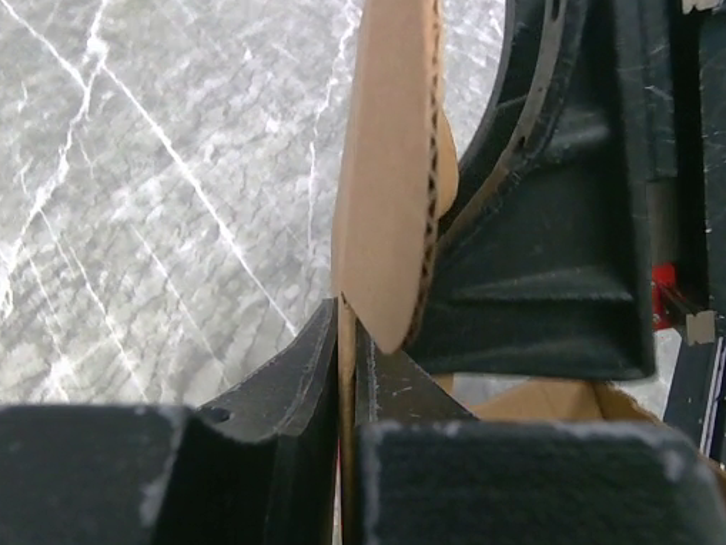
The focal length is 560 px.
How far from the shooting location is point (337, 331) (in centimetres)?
12.1

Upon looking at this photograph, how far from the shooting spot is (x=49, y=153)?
1.055 ft

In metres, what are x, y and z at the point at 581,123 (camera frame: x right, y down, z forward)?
(0.049, -0.033, 0.123)

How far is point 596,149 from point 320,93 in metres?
0.306

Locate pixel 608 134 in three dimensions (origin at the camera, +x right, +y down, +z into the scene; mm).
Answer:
(55, -31, 121)

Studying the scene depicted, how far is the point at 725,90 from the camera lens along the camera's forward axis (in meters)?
0.111

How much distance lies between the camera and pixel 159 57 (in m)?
0.389

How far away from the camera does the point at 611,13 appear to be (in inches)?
4.27

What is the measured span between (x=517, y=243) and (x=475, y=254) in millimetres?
11

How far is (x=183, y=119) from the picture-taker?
1.176ft

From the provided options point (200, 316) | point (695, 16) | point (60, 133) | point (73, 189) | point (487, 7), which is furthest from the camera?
point (487, 7)

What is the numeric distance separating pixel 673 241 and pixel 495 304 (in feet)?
0.156

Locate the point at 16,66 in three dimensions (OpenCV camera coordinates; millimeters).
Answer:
(-223, -133, 356)

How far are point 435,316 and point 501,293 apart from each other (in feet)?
0.062

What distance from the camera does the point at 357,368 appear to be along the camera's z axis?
0.098 m

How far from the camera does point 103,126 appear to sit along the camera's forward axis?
34.2 cm

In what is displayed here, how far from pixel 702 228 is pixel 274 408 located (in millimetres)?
106

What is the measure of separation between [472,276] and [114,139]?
275 millimetres

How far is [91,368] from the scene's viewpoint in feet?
0.843

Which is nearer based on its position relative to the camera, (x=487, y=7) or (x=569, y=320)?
(x=569, y=320)

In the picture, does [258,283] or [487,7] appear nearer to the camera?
[258,283]

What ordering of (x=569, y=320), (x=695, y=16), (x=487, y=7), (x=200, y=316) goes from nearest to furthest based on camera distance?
1. (x=695, y=16)
2. (x=569, y=320)
3. (x=200, y=316)
4. (x=487, y=7)

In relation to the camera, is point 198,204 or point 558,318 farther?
point 198,204
